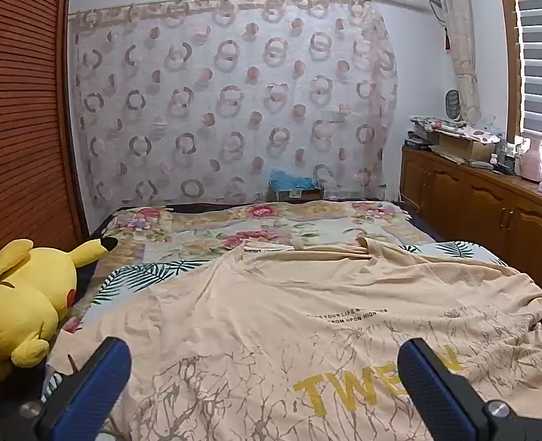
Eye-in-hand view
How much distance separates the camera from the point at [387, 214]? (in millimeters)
1507 millimeters.
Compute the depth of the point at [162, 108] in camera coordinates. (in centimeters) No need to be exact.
196 centimeters.
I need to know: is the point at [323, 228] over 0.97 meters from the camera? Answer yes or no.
Yes.
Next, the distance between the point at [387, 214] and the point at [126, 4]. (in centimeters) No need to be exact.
215 centimeters.
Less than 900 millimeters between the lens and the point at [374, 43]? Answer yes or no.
No.
